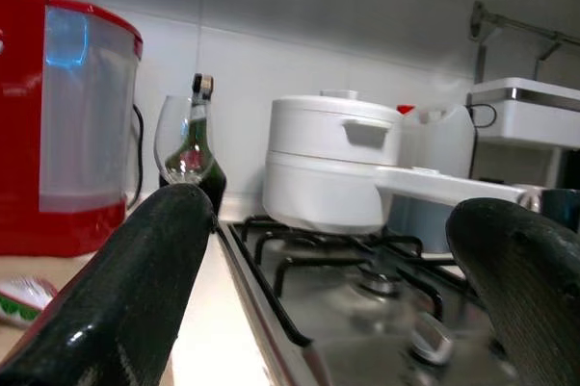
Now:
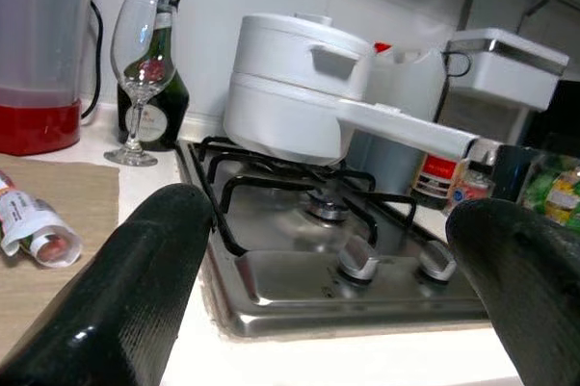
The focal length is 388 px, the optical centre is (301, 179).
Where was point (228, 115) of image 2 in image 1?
[267, 193]
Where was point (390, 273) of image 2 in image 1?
[466, 351]
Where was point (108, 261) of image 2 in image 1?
on the gripper
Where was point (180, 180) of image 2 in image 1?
[227, 265]
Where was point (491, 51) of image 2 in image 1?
[514, 99]
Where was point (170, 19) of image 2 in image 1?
[204, 111]
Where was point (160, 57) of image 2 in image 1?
[197, 146]
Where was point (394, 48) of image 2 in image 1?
[417, 109]
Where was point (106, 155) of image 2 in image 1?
hidden
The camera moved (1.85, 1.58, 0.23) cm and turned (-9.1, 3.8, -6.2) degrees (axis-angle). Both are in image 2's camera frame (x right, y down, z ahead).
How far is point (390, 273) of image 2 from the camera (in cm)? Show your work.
Same point in image 1: (466, 351)
Lens distortion: small
Corrected for the turn = (466, 351) rotated by (9.1, -3.8, 6.2) degrees = (413, 292)
Shift in x = 413 - 390 = 23 px
Pixels from centre = 413 - 301 = 112 px
Depth = (focal length × move right - pixels from centre × move ahead) / shift = (388 × 1.85 - 112 × 0.23) / 23 = (717.8 - 25.76) / 23 = 692.04 / 23 = 30.1 cm
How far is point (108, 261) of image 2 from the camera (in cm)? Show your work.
Same point in image 1: it moves with the camera, so can't triangulate
Depth ≈ 6.2 cm
